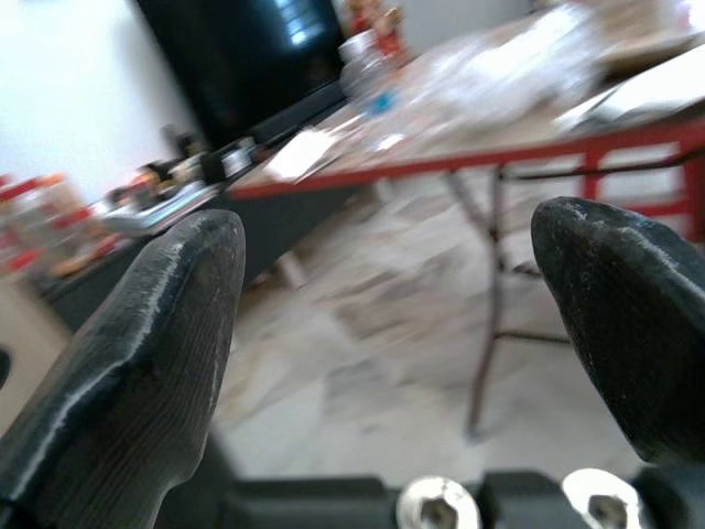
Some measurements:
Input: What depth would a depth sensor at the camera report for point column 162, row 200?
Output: 51.9 inches.
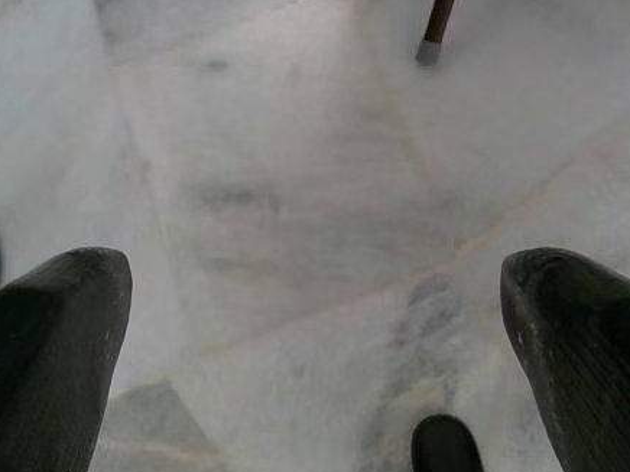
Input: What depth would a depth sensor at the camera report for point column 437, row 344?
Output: 25.7 inches.
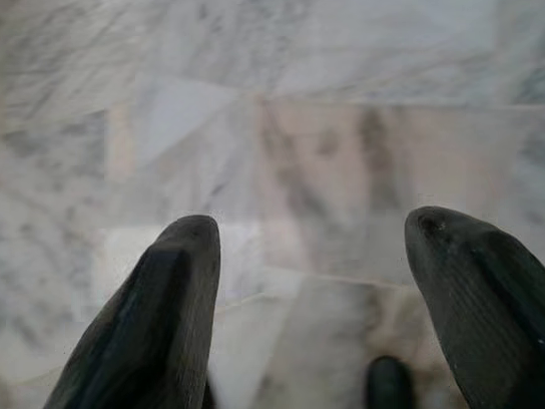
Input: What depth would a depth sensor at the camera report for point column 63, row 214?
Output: 33.6 inches.
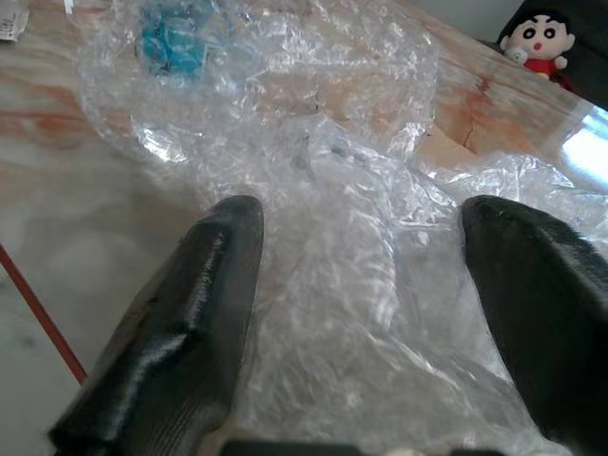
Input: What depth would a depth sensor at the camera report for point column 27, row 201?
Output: 5.5 inches.
